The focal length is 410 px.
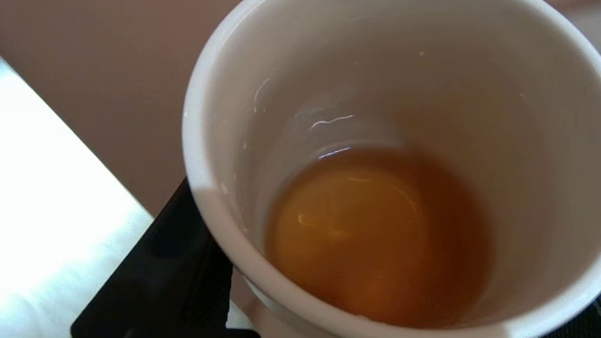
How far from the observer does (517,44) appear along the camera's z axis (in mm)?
100

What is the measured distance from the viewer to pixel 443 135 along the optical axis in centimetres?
13.7

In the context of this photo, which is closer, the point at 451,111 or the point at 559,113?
the point at 559,113

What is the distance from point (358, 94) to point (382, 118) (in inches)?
0.57

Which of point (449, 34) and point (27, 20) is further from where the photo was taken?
point (27, 20)

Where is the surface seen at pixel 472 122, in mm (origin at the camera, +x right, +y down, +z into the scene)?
(55, -15, 125)

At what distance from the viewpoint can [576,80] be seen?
8.8 centimetres

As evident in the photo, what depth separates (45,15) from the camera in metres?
0.34

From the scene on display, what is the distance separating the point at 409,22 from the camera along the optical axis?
0.11 m

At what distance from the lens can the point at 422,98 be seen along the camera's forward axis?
132mm

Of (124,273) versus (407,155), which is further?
(407,155)

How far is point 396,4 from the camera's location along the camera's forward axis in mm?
107

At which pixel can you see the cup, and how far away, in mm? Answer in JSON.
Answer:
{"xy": [414, 54], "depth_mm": 120}

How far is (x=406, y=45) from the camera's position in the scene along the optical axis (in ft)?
0.39

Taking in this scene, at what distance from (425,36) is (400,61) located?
1.1 cm

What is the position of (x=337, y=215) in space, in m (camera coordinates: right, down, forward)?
(0.014, 0.017, 0.149)

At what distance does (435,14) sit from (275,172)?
0.07 meters
